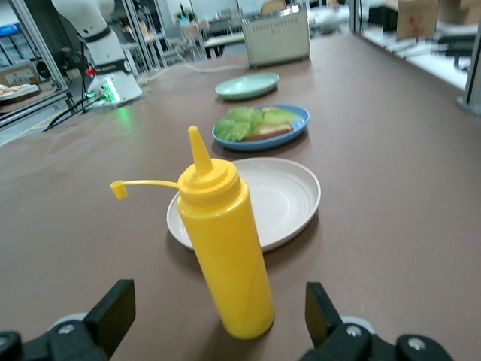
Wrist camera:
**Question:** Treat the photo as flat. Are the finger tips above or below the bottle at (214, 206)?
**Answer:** below

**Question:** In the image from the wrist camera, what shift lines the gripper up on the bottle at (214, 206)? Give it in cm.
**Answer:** 0.5 left and 4.5 up

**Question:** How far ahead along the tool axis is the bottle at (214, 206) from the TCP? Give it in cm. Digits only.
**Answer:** 0.9

